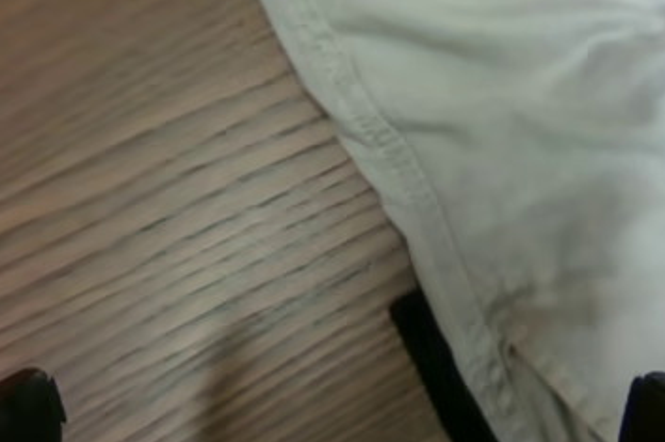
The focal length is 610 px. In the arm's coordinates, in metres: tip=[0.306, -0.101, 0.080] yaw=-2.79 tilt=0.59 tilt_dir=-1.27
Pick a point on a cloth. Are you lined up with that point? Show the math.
Cloth: at (613, 31)
Going straight down, the gripper lands at: (332, 343)
Error right in the image ≈ 0.075 m
Error up in the image ≈ 0.086 m
Image right, in the arm's axes = (cos(yaw), sin(yaw)) = (cos(-2.79), sin(-2.79)) = (-0.939, -0.344)
Image up, in the arm's axes = (-sin(yaw), cos(yaw)) = (0.344, -0.939)
Move = error right * image right + error up * image up = 0.075 * (-0.939, -0.344) + 0.086 * (0.344, -0.939) = (-0.041, -0.107) m
Target = tip + move = (0.306, -0.101) + (-0.041, -0.107) = (0.265, -0.208) m
Distance to move = sqrt((-0.041)^2 + (-0.107)^2) = 0.115 m
Lined up (within 0.02 m)? 0.115 >= 0.02, so no
